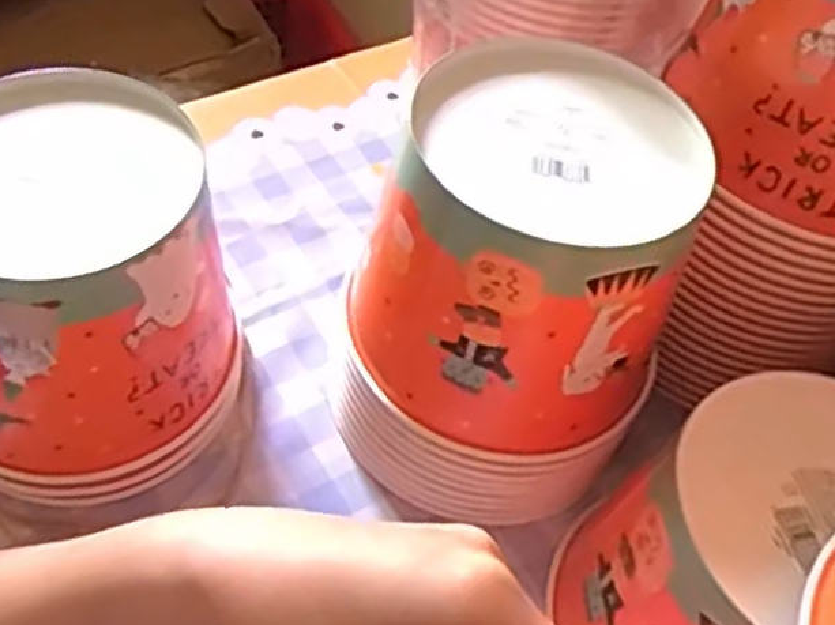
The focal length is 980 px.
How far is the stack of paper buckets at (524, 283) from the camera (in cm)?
48.1
